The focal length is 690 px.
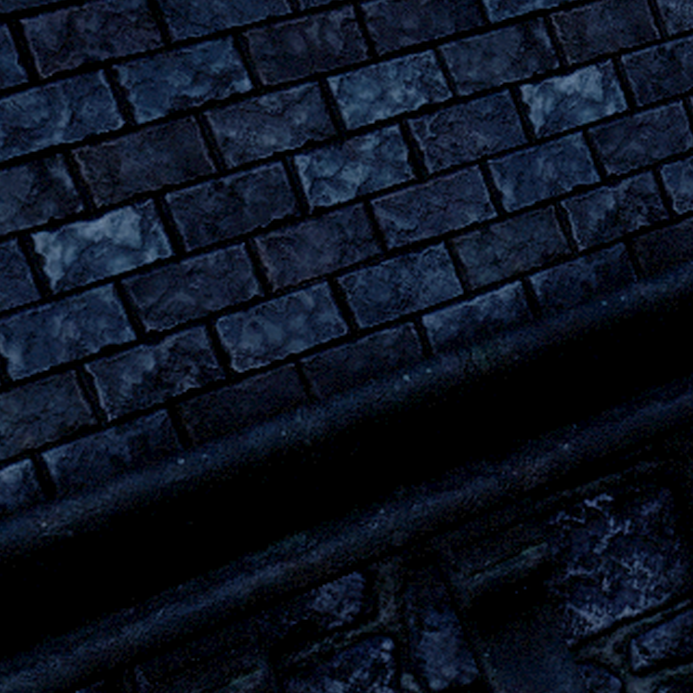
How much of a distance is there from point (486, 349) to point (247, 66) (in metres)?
1.07

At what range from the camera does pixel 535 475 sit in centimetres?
214

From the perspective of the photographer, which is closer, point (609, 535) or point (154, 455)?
point (154, 455)

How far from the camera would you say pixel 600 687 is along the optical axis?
2.44m

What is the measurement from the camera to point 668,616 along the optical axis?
8.26 feet

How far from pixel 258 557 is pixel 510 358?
966mm

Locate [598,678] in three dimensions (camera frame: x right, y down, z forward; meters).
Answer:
(0.99, 1.30, 2.44)

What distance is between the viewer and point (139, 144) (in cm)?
215

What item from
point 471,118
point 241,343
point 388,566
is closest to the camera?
point 241,343

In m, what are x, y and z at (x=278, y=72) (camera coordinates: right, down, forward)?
(-0.18, -0.77, 2.23)

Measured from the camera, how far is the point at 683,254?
2.26m

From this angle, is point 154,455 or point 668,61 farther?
point 668,61

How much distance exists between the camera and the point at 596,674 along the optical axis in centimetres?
245

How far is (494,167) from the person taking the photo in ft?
7.38

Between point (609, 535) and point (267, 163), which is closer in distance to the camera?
point (267, 163)

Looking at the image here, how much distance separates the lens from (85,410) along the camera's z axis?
6.53 feet

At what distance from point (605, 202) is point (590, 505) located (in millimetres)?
1124

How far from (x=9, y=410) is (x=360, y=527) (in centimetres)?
102

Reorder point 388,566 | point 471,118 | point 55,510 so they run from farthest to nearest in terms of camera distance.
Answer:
1. point 388,566
2. point 471,118
3. point 55,510

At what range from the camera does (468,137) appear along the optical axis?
2260 millimetres

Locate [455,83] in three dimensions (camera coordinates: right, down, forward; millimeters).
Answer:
(352, -780, 2289)

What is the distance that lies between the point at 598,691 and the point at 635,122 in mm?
2057

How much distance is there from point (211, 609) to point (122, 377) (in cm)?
71
